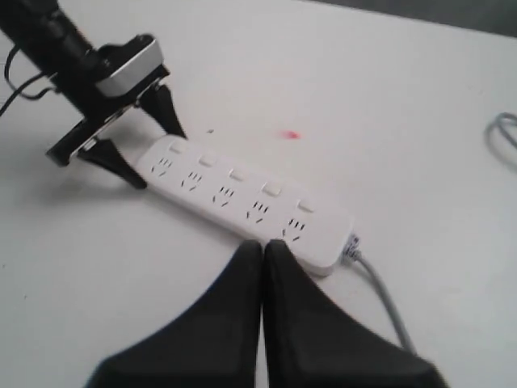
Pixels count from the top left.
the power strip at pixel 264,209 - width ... 0.069 m
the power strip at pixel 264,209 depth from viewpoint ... 0.398 m
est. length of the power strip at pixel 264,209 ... 0.241 m
